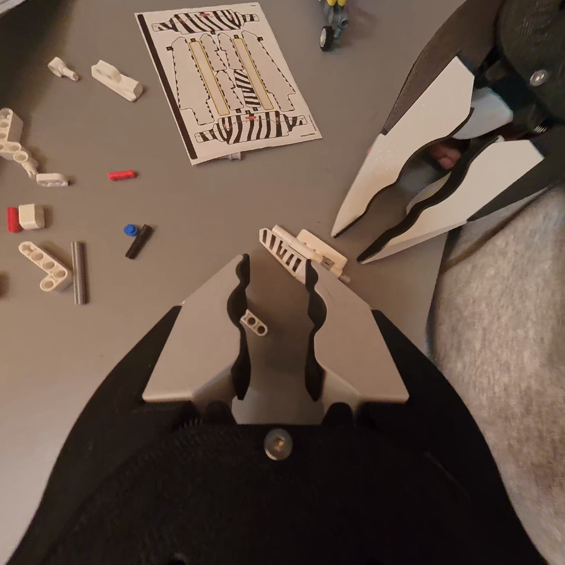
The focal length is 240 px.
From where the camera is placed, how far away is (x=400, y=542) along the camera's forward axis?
38 mm

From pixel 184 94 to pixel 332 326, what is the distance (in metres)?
0.204

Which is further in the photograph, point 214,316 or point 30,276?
point 30,276

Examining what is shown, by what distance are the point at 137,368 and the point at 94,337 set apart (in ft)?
0.313

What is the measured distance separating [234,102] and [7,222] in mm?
167

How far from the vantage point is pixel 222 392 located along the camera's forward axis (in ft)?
0.221

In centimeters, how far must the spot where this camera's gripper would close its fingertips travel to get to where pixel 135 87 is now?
16.3

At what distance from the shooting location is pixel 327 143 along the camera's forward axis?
0.632 feet

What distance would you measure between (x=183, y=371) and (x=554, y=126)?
0.639ft

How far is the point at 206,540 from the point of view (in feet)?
0.126

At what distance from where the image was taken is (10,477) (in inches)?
4.68

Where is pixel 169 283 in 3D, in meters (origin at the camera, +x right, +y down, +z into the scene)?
(-0.072, 0.001, 0.151)

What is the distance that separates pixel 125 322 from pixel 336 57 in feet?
0.910

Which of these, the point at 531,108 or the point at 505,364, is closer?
the point at 531,108

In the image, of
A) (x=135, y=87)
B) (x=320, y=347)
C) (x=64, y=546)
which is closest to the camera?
(x=64, y=546)

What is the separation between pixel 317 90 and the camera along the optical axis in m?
0.202

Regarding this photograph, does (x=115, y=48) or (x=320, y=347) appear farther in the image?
(x=115, y=48)

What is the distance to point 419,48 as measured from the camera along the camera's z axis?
233mm

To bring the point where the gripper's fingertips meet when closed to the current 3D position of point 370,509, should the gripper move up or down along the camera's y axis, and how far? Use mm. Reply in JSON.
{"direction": "down", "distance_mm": 54}

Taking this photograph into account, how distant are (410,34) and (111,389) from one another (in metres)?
0.367

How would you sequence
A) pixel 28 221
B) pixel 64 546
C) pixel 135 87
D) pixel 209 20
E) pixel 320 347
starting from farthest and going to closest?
pixel 209 20 → pixel 135 87 → pixel 28 221 → pixel 320 347 → pixel 64 546

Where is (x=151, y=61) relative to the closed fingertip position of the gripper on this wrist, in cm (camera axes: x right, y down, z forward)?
(-10.0, -15.6, 2.9)

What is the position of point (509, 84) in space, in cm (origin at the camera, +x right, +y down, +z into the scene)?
(11.0, -9.6, 11.5)

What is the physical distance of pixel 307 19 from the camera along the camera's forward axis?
8.52 inches

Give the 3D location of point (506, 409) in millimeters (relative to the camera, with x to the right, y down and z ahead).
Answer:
(137, 78, 145)

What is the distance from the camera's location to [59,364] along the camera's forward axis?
0.132 metres

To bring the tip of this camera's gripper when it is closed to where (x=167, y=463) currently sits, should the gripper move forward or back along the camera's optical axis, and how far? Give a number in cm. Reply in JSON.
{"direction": "back", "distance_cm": 10.6}
